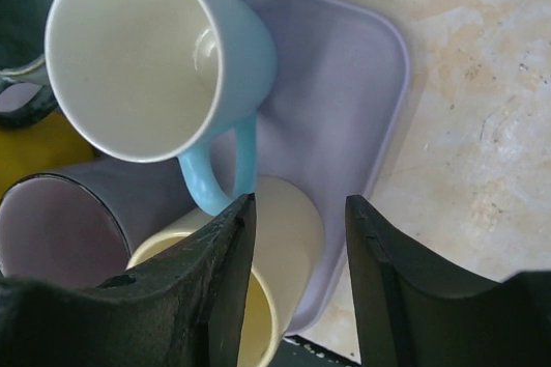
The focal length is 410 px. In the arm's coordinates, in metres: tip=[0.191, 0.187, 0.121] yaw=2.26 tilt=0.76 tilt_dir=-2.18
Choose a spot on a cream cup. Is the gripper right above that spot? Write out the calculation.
Cream cup: at (290, 233)
Spot straight below the gripper: (345, 152)
Gap right in the image ≈ -0.023 m
Gap up in the image ≈ -0.038 m
Image right, in the arm's axes = (cos(yaw), sin(yaw)) = (cos(2.26), sin(2.26)) = (-0.636, 0.772)
Image up, in the arm's axes = (-sin(yaw), cos(yaw)) = (-0.772, -0.636)
Move = gap right · image right + gap up · image up = -0.023 · (-0.636, 0.772) + (-0.038) · (-0.772, -0.636) = (0.044, 0.006) m
New position = tip + move = (0.191, 0.187) + (0.044, 0.006) = (0.235, 0.193) m
Distance to move = √(0.044² + 0.006²) = 0.044 m
Lined up (within 0.02 m)? 0.044 ≥ 0.02, so no
